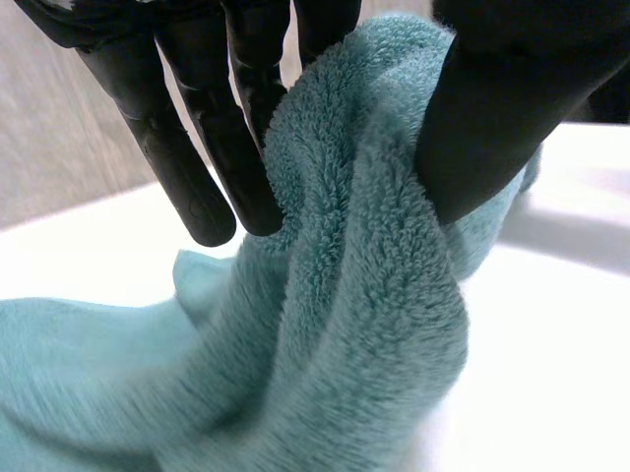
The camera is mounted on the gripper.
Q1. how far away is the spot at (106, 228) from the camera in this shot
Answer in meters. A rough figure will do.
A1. 0.55 m.

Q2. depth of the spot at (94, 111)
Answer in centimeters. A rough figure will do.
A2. 62 cm.

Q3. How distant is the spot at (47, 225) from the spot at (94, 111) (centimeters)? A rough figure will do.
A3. 20 cm.

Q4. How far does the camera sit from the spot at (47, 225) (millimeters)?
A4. 589 mm.

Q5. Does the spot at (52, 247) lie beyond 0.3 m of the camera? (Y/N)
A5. Y.

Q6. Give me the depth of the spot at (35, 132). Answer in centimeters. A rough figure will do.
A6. 58 cm.

